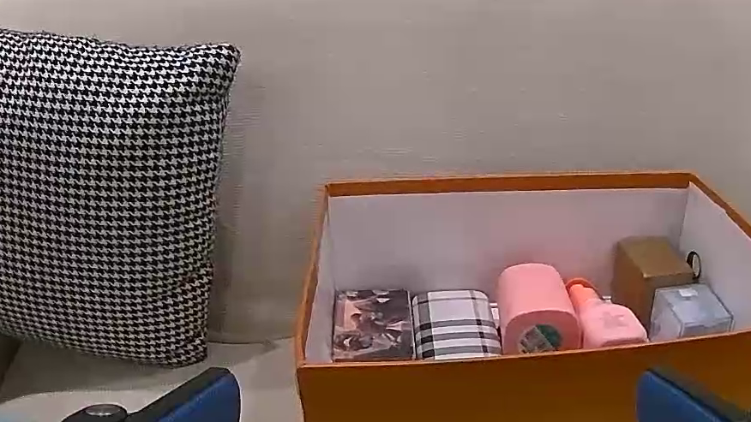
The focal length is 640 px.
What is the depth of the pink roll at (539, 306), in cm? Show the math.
Actual size ≈ 4.9 cm
Endpoints: (499, 312), (572, 303)
Apparent size = sqrt((572 - 499)^2 + (312 - 303)^2) = 74 px
Distance = focal length * actual size / apparent size = 640 * 4.9 / 74 = 42.4 cm
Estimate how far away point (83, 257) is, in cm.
37.9
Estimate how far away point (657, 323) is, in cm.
44.5
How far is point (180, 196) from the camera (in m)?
0.388
